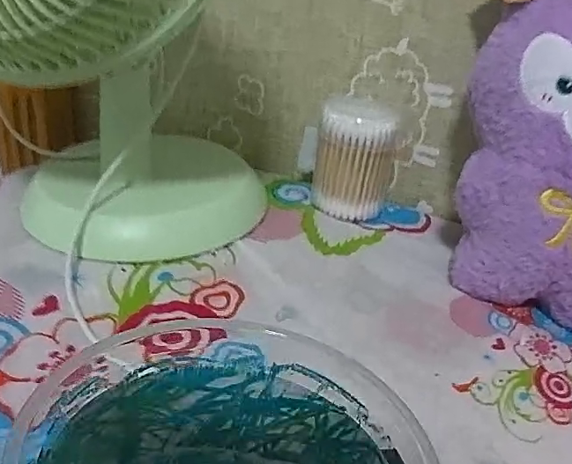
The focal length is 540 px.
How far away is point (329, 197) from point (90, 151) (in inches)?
7.24

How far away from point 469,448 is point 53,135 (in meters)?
0.414

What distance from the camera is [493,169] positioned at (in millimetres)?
305

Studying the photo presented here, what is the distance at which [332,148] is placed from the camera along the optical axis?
0.370m

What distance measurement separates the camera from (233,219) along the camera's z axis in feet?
1.138

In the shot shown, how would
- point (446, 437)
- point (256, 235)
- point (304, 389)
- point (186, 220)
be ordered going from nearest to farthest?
point (304, 389), point (446, 437), point (186, 220), point (256, 235)

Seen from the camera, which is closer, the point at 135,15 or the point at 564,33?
the point at 135,15

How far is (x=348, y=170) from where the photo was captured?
0.371m

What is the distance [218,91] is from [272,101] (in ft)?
0.152

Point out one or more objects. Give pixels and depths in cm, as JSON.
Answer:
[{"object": "flowered tablecloth", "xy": [399, 338], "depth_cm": 27.8}, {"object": "cotton swab jar", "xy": [353, 158], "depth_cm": 36.6}, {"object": "purple plush", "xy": [567, 162], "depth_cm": 27.3}]

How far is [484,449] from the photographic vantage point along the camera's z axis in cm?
21.7

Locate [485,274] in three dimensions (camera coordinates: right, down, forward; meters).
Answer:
(0.120, 0.022, 0.310)

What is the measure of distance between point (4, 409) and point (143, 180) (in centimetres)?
19.0

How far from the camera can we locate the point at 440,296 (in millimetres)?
319

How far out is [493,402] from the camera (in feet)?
0.799

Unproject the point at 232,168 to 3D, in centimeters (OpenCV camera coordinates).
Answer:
(-3.8, -4.6, 39.0)

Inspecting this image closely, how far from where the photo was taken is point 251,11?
1.291 feet
